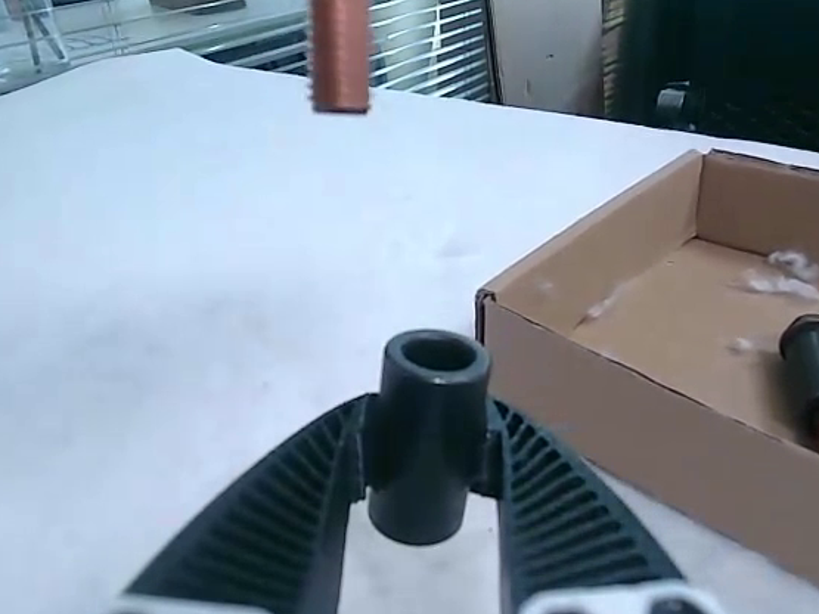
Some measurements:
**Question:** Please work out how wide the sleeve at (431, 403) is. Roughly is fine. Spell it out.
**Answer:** One inch

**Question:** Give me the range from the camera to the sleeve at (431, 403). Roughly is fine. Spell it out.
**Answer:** Four inches

